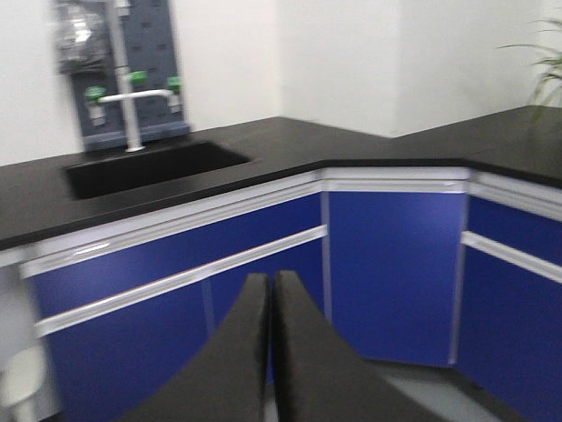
- Work out how far pixel (512, 37) is from the camera's viewpoint. (in centimeters) Number only.
= 158
- What's the distance to pixel (298, 79) from the camera position, in centimeters? Number only.
= 182
- Let me know the depth of pixel (369, 25). (in centimeters) Number only.
= 139
- Pick the farther one: pixel (279, 377) or pixel (162, 171).
= pixel (162, 171)
- camera to pixel (302, 104) longer than camera to pixel (72, 280)?
= yes
- If you measured straight from pixel (298, 79) to pixel (72, 280) with a ruler, what would you get, in centimeters? Number only.
= 119
